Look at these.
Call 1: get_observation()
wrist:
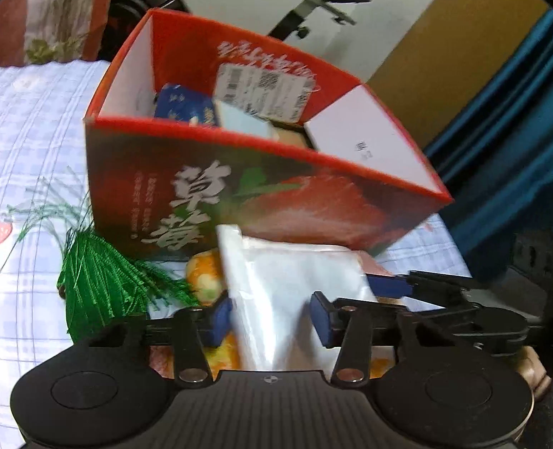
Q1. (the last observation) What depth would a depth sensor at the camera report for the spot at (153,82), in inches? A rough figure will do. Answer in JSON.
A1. {"result_in": 10}

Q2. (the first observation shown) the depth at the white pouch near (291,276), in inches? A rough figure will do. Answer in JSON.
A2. {"result_in": 7}

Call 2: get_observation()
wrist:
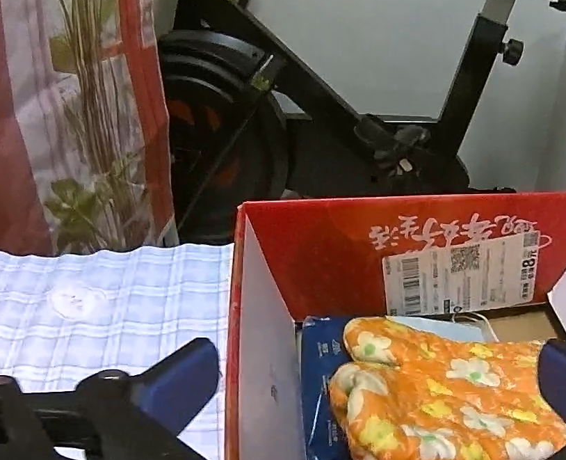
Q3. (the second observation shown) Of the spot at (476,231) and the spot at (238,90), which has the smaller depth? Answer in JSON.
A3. {"result": "spot at (476,231)"}

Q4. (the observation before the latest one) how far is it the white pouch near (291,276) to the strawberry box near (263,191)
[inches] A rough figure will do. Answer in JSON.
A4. {"result_in": 2}

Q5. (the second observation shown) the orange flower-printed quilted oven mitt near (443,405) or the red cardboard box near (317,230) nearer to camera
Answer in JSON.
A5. {"result": "orange flower-printed quilted oven mitt"}

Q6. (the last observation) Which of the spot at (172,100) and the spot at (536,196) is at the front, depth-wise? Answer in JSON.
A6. {"result": "spot at (536,196)"}

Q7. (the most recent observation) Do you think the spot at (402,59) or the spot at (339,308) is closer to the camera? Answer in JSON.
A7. {"result": "spot at (339,308)"}

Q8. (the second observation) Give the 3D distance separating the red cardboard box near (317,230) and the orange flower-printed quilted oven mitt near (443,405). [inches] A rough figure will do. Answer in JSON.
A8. {"result_in": 6}

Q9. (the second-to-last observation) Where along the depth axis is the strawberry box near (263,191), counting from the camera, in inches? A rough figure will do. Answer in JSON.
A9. {"result_in": 6}

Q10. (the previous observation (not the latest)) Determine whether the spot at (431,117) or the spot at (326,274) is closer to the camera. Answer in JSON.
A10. {"result": "spot at (326,274)"}

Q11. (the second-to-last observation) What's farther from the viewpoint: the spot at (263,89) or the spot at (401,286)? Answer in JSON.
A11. {"result": "spot at (263,89)"}

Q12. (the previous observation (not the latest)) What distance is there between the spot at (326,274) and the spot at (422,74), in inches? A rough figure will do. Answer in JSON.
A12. {"result_in": 29}

